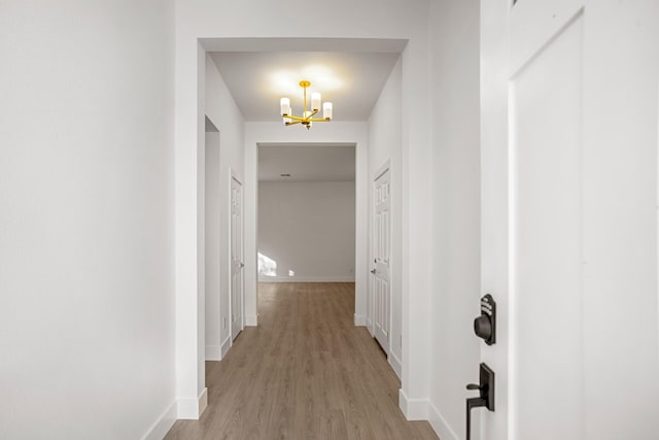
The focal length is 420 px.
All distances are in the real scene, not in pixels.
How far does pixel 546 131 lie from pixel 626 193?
225 mm

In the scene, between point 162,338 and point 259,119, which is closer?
point 162,338

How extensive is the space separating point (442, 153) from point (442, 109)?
26cm

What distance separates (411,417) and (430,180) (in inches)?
61.2

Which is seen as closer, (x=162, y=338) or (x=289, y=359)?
(x=162, y=338)

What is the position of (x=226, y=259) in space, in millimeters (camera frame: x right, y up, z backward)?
(-1101, -416, -4461)

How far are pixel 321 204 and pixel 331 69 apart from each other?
745 cm

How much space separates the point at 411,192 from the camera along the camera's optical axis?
2785 millimetres

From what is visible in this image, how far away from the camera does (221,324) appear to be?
425cm

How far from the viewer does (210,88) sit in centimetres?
375

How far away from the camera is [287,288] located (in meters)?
9.94

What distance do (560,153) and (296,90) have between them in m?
4.17

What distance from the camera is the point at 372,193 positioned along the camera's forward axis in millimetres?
5332

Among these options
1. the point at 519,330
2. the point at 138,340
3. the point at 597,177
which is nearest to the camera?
the point at 597,177

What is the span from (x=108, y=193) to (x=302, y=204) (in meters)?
9.55

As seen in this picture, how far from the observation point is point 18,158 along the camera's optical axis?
1.27 metres

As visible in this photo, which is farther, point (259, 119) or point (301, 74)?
point (259, 119)

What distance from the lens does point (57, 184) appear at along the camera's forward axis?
1.46 meters

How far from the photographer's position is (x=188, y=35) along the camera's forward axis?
274 centimetres

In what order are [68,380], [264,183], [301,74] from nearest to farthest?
[68,380] → [301,74] → [264,183]

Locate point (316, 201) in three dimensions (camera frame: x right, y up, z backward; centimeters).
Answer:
(-35, 50, -1136)

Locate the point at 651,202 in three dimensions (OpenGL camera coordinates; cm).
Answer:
(36, 2, -46)

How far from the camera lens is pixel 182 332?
270 centimetres
